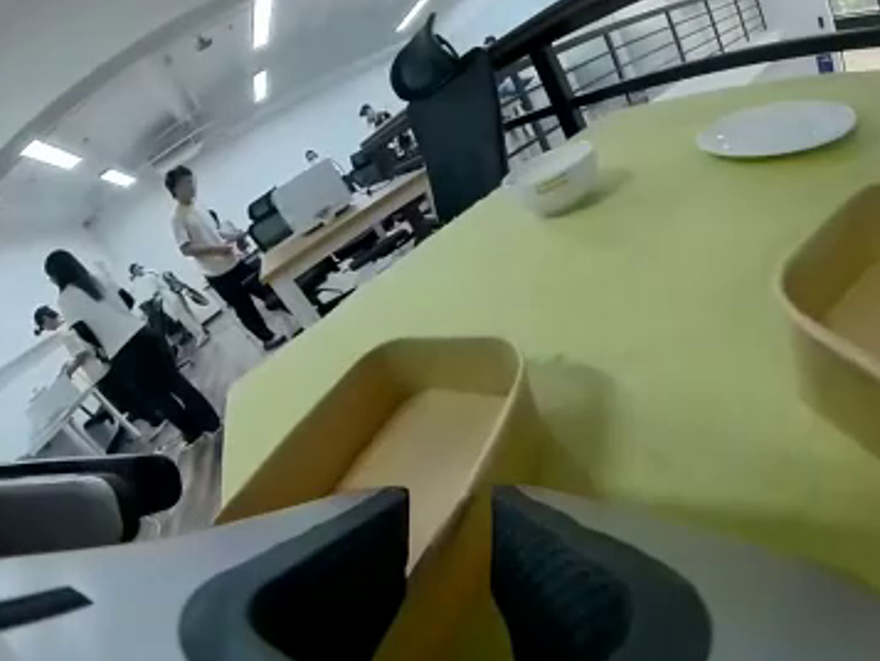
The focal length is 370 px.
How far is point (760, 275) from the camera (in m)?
0.163
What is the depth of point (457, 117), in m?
0.955
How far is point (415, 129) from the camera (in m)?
1.168
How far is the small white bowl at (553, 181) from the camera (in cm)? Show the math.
True size: about 7.9 cm
Edge pixels: (518, 198), (595, 164)
Size in the image = sqrt((595 - 518)^2 + (198 - 164)^2) = 84 px
Distance from the camera = focal length * true size / size in the image = 370 * 7.9 / 84 = 34.8 cm
